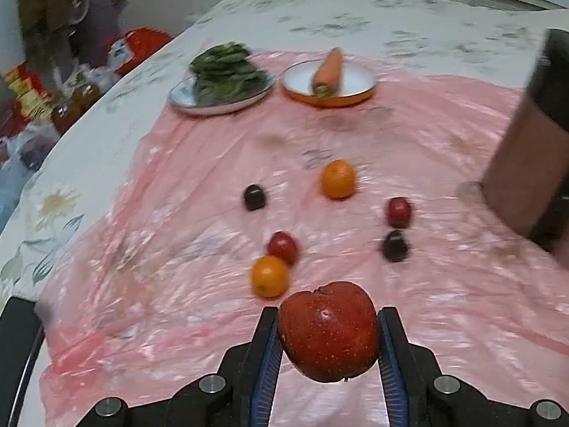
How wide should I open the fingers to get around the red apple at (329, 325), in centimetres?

around 3.0 cm

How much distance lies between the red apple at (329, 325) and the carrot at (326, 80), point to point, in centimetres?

around 51.0 cm

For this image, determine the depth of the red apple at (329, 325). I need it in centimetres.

around 9.8 cm

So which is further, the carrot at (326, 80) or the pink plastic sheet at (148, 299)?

the carrot

